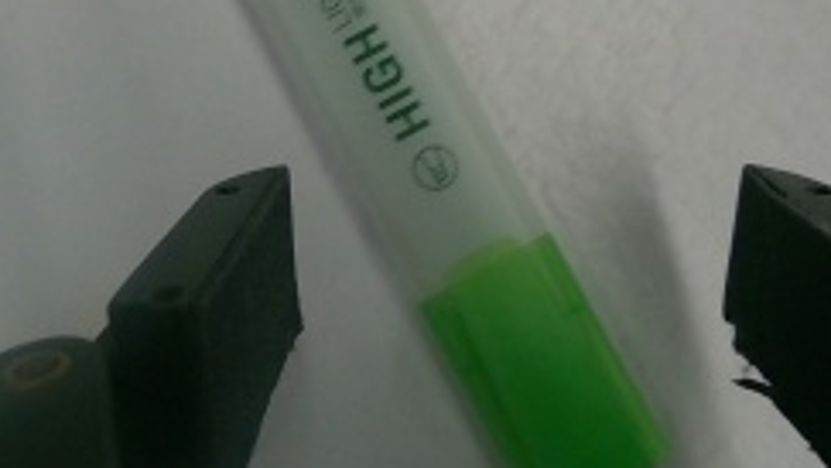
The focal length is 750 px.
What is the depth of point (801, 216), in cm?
8.3
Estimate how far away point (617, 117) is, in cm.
13.0
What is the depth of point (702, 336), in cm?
12.7
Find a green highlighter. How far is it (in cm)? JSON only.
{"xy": [418, 158], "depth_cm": 11.5}
